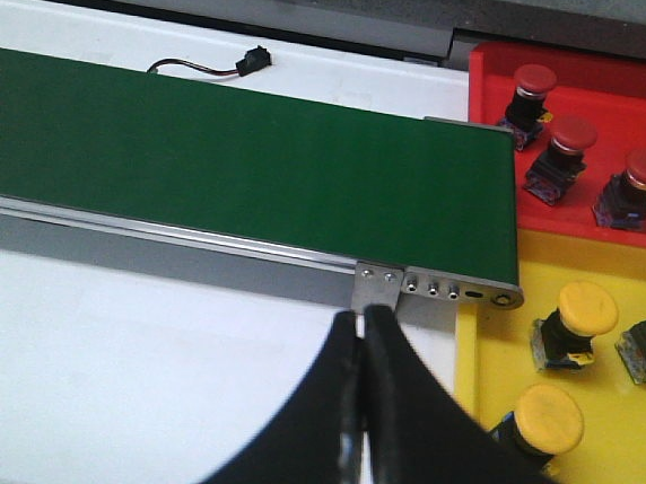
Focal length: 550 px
Considering the yellow button seen at (548, 416) and the red button seen at (535, 78), the one nearest the gripper tips turns out to be the yellow button.
